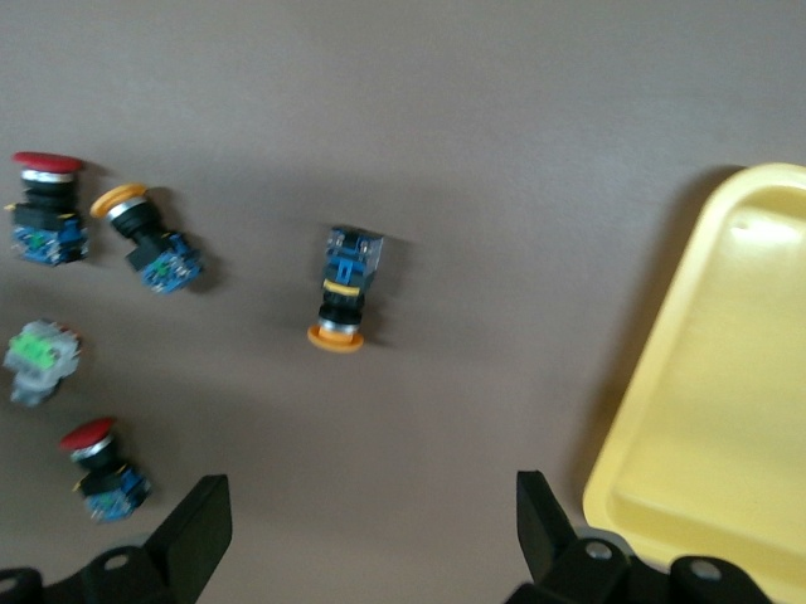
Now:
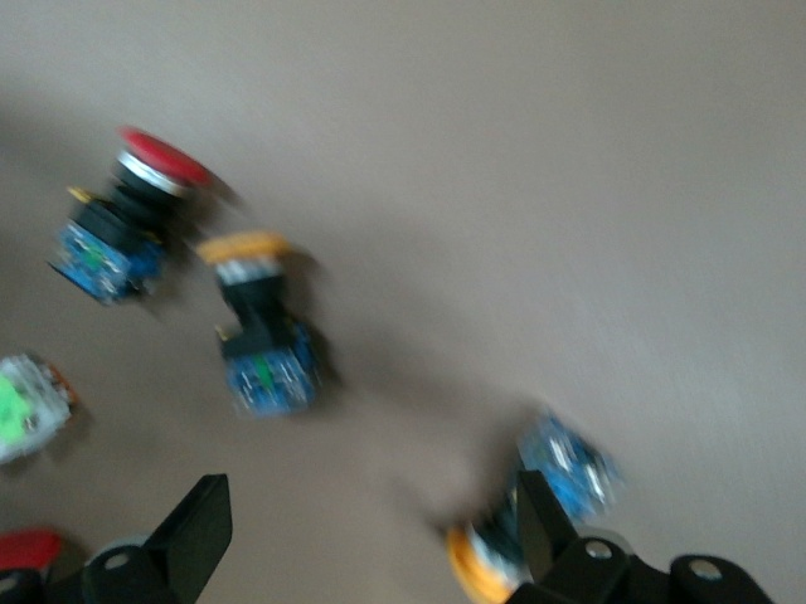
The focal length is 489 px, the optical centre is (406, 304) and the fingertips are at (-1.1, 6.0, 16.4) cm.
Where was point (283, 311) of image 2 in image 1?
[163, 230]
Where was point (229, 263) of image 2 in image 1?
[109, 211]
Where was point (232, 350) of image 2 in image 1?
[137, 262]
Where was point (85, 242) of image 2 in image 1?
[29, 233]
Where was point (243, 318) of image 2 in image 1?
[138, 243]
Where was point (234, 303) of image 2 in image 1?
[128, 235]
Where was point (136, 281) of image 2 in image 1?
[73, 248]
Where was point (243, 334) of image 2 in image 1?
[137, 250]
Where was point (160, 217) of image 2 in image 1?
[66, 200]
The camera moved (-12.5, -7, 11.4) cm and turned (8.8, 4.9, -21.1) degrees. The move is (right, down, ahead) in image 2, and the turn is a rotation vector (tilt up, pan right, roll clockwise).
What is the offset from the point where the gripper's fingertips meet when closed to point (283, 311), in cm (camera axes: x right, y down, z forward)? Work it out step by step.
Match in image 1: (163, 230)
Lens distortion: small
Without the rotation = (163, 230) rotated by (-8.8, -4.9, 21.1) degrees = (147, 211)
Shift in x = 147 - 283 = -136 px
Pixels from centre = 147 - 406 = -259 px
Depth = (focal length * move right - pixels from centre * move ahead) / shift = (489 * (-12.5) - (-259) * 11.4) / (-136) = (-6112.5 - (-2952.6)) / (-136) = -3159.9 / (-136) = 23.2 cm
Right of the camera = (x - centre x) * depth / focal length = (283 - 406) * 23.2 / 489 = -5.8 cm
Down from the camera = (y - centre y) * depth / focal length = (311 - 304) * 23.2 / 489 = 0.3 cm
From the fingertips = (right, down, depth) - fingertips = (-5.8, 0.3, 23.2) - (-1.1, 6.0, 16.4) = (-4.7, -5.7, 6.8) cm
Is that point where the fingertips would close? no
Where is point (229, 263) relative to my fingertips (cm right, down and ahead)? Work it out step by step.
Match in image 1: (109, 211)
Lens distortion: small
Without the rotation = (109, 211) rotated by (-8.8, -4.9, 21.1) degrees = (103, 173)
Shift in x = 103 - 229 = -126 px
Pixels from centre = 103 - 406 = -303 px
Depth = (focal length * move right - pixels from centre * move ahead) / shift = (489 * (-12.5) - (-303) * 11.4) / (-126) = (-6112.5 - (-3454.2)) / (-126) = -2658.3 / (-126) = 21.1 cm
Right of the camera = (x - centre x) * depth / focal length = (229 - 406) * 21.1 / 489 = -7.6 cm
Down from the camera = (y - centre y) * depth / focal length = (263 - 304) * 21.1 / 489 = -1.8 cm
From the fingertips = (right, down, depth) - fingertips = (-7.6, -1.8, 21.1) - (-1.1, 6.0, 16.4) = (-6.5, -7.8, 4.7) cm
Is that point where the fingertips would close? no
